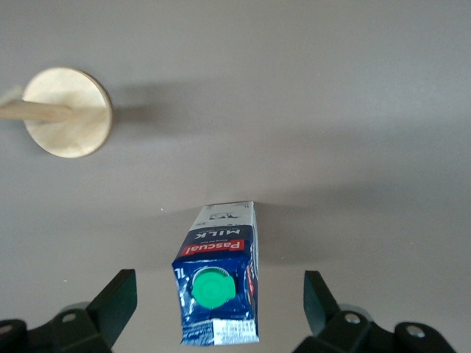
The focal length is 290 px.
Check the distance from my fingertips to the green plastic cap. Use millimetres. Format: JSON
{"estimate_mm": 74}

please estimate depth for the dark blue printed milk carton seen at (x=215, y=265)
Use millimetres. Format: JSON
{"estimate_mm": 238}

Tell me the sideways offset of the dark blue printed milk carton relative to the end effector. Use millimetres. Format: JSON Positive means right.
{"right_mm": -9}

